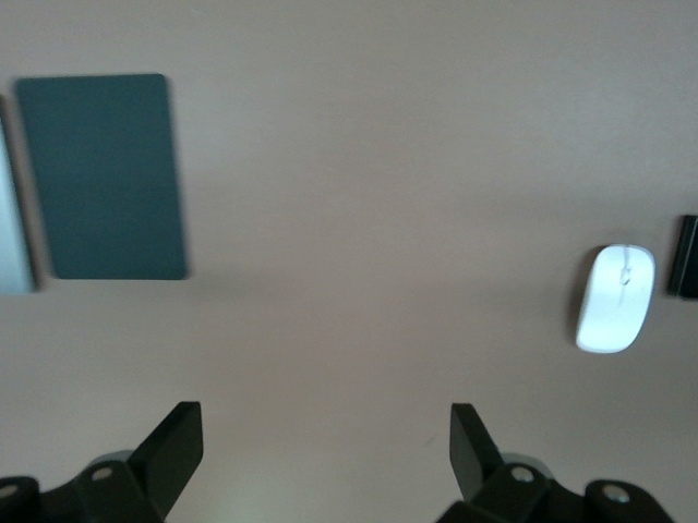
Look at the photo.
How far is the surface at (382,300) from me, looking through this camera?
That's 44.8 centimetres.
How far is the surface at (106,333) from me, looking through this camera?
That's 48.0 centimetres.
How far is the surface at (678,46) from me, looking through this camera?
That's 37.0 centimetres.
How far is the mouse at (615,298) from me, looking through this camera?
That's 40.6 centimetres.
How far is the surface at (51,112) from me, looking through this camera?
That's 42.0 centimetres.
